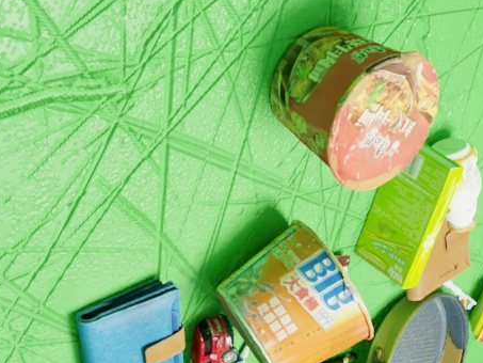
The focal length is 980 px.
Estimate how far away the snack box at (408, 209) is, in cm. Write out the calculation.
Endpoints: (436, 150), (383, 274)
Real size ≈ 15.3 cm
Apparent size = sqrt((436 - 383)^2 + (274 - 150)^2) = 135 px
Depth = focal length * real size / apparent size = 980 * 15.3 / 135 = 111.1 cm
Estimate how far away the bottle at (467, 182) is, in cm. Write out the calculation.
Endpoints: (451, 137), (469, 230)
Real size ≈ 11.2 cm
Apparent size = sqrt((469 - 451)^2 + (230 - 137)^2) = 95 px
Depth = focal length * real size / apparent size = 980 * 11.2 / 95 = 115.5 cm
